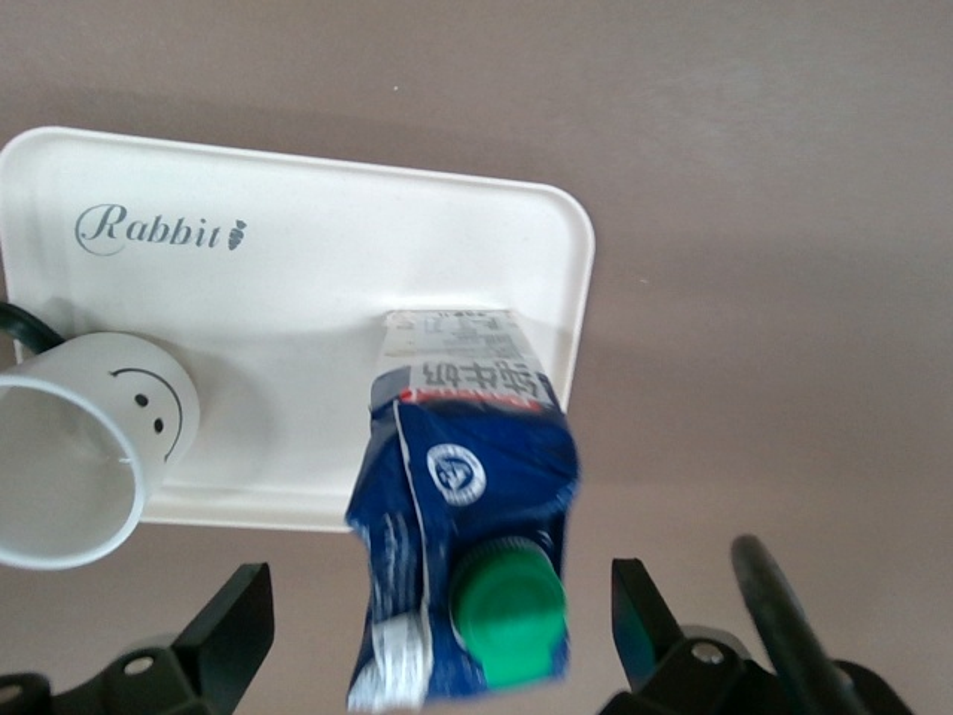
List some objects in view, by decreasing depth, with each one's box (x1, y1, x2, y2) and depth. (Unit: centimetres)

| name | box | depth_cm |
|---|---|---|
| white mug | [0, 332, 200, 569] | 32.0 |
| white tray | [0, 128, 594, 530] | 31.7 |
| blue milk carton | [347, 311, 579, 711] | 16.7 |

